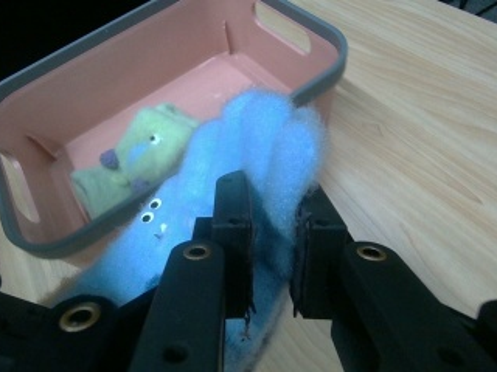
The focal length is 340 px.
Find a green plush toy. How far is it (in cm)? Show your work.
Pixel: (139, 163)
Endpoints: (85, 207), (184, 115)
Apparent size = √((184 − 85)² + (207 − 115)²) = 135 px
True size ≈ 10.8 cm
Distance from the camera = focal length × true size / apparent size = 340 × 10.8 / 135 = 27.2 cm
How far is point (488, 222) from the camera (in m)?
0.243
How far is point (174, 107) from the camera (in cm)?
29.8
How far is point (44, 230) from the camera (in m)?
0.244
